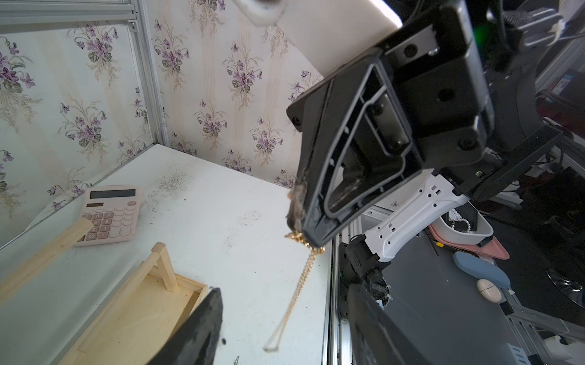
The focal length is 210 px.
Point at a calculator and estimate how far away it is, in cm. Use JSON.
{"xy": [110, 203], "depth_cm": 52.7}
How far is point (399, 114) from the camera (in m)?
0.106
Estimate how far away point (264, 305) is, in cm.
46.1
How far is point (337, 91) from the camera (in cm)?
10.2
